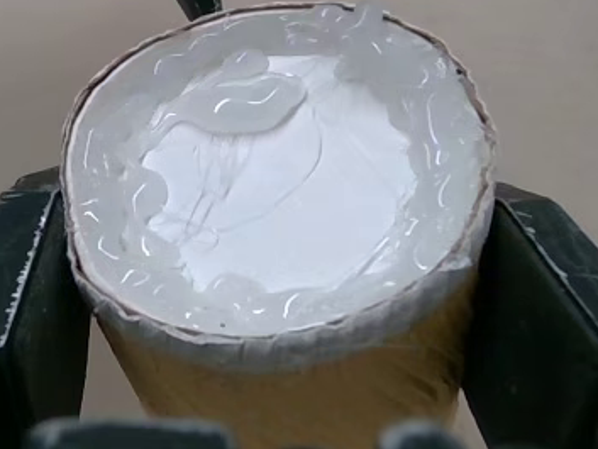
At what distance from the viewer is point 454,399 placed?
93 mm

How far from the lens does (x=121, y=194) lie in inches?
3.14

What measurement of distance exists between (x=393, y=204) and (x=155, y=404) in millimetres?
40

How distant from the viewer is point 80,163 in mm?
81

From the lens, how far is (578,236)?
8.1 centimetres

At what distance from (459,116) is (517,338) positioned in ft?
0.086

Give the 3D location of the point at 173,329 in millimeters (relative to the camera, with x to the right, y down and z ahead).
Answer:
(-13, 11, 68)

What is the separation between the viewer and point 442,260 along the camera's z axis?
73mm

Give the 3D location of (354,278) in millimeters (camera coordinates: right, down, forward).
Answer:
(6, 5, 72)

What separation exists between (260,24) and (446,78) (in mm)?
27

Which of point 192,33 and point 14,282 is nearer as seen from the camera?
point 14,282

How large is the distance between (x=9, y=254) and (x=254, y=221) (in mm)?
28

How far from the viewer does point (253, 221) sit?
0.079m

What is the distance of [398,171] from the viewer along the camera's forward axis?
8.1 cm

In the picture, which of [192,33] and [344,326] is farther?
[192,33]

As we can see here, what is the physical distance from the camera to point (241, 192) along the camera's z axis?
8.1cm

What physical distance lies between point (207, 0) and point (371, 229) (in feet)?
0.266

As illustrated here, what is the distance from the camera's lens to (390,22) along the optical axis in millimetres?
92

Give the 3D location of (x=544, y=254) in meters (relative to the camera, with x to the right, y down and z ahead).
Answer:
(0.027, 0.003, 0.078)
